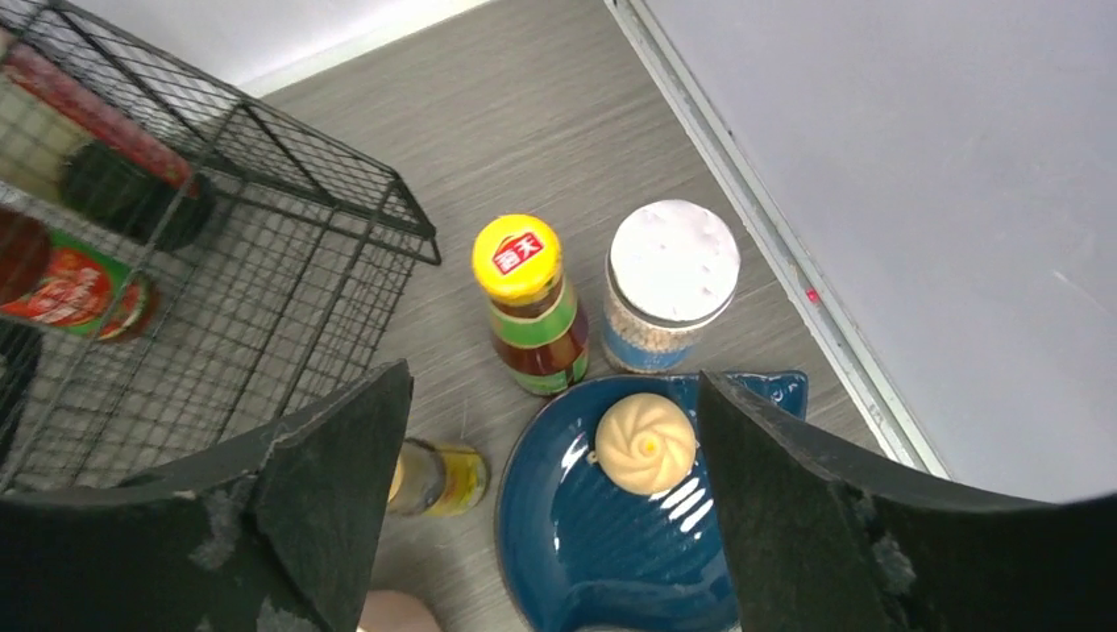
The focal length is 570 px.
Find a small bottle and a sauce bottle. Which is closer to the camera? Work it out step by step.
Small bottle: pixel (440, 479), depth ≈ 26.7 cm
Sauce bottle: pixel (59, 277), depth ≈ 30.1 cm
Comparison: 26.7 < 30.1
Answer: small bottle
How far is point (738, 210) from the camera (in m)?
0.413
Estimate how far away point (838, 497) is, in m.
0.073
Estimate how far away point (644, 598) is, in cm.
33.2
